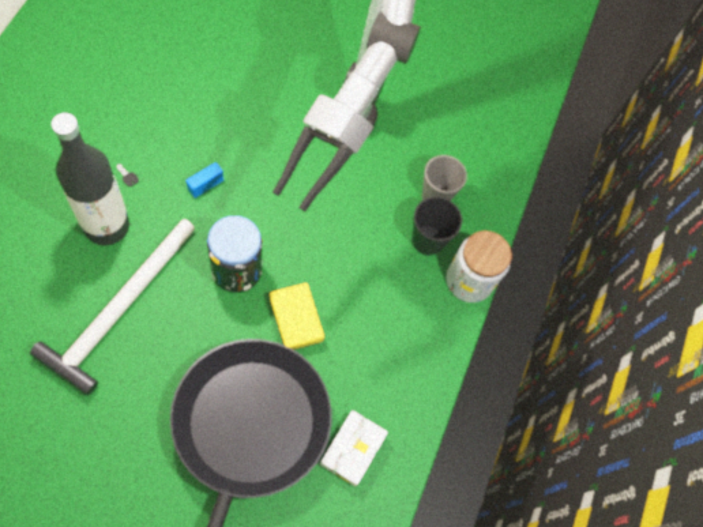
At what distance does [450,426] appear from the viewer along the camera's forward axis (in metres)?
1.899

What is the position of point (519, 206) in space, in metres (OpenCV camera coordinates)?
(0.303, -0.103, 1.405)

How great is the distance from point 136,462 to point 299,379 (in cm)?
27.2

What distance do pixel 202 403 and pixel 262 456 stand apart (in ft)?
0.408

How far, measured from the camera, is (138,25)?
146.9 centimetres

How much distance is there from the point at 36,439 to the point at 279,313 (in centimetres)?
40.8

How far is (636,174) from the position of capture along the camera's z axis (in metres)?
1.697

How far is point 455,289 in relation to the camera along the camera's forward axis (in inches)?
51.12

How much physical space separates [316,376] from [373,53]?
19.06 inches

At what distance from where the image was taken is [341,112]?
3.418 ft

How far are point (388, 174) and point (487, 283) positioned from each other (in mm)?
292

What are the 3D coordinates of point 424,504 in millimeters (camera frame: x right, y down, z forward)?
(172, 569, 1818)

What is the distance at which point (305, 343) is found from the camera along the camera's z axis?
1.238 m

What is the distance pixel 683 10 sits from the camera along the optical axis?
8.272ft

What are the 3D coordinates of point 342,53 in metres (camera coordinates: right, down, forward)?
(-0.017, -0.398, 1.495)

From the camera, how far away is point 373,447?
1.177 metres

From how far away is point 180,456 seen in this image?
1.124 meters
